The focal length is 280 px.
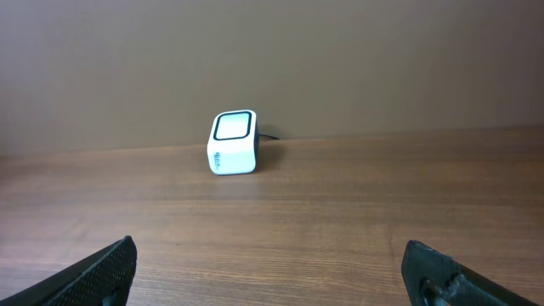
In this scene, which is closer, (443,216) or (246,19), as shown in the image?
(443,216)

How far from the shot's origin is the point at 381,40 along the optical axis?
0.52 metres

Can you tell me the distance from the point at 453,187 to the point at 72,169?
79.1 centimetres

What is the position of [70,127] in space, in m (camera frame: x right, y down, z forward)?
(-0.530, -0.067, 0.731)

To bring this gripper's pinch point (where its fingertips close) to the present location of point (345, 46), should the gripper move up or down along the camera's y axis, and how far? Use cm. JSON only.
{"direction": "up", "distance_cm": 24.0}

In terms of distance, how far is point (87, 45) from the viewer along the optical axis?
61.5 cm

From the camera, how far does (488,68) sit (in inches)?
20.11

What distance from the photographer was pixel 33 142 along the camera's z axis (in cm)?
77.6

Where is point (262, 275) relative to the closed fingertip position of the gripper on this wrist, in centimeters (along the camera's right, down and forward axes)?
(-0.8, 10.5, 21.7)

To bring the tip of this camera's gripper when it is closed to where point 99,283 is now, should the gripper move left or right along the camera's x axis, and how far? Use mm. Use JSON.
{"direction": "left", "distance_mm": 46}

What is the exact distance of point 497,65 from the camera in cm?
50.5

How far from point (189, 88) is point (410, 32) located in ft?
1.52

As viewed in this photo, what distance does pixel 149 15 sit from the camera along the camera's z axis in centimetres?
56.3

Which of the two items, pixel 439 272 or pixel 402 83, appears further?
pixel 402 83

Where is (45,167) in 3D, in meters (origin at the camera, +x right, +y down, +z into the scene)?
(-0.571, 0.038, 0.697)

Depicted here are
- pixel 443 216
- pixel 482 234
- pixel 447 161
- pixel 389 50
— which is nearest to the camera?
pixel 482 234

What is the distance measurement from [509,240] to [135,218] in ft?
1.66

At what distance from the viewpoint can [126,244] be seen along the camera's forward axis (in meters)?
0.09

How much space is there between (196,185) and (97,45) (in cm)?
40.3

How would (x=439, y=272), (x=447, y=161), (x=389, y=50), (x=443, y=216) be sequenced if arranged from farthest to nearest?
(x=389, y=50), (x=447, y=161), (x=443, y=216), (x=439, y=272)

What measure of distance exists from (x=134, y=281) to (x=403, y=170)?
0.43 meters

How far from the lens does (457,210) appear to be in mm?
360

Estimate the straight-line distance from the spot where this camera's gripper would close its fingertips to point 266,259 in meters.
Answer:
0.25

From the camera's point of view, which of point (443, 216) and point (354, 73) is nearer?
point (443, 216)

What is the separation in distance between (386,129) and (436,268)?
1.864ft

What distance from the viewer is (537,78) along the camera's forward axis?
505 millimetres

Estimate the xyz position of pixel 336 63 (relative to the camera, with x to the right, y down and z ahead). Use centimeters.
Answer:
(13.4, -17.8, 55.0)
